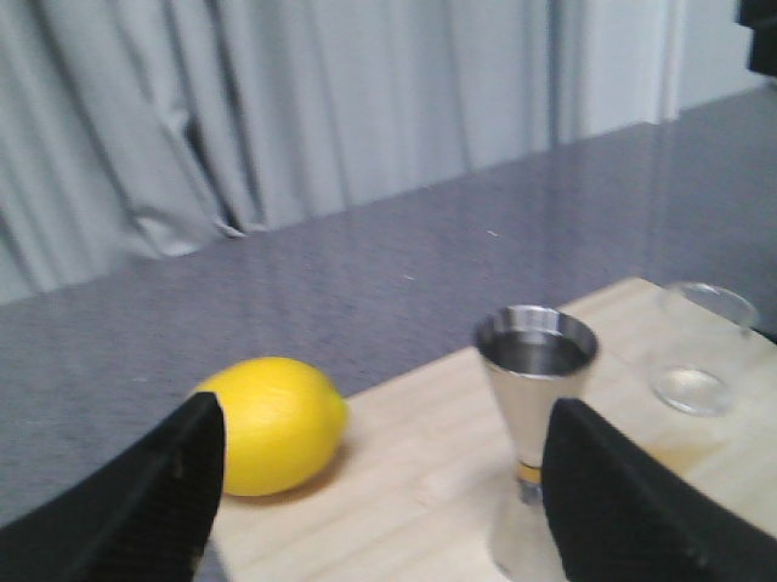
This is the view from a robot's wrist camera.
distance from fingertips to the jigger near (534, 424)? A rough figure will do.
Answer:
Around 13 cm, I'd say.
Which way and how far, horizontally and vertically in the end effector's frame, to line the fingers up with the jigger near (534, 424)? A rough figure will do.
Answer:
Move 6 cm right and 7 cm down.
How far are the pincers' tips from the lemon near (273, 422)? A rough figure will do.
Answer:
It measures 18 cm.
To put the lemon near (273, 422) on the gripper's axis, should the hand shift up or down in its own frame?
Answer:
It's down.
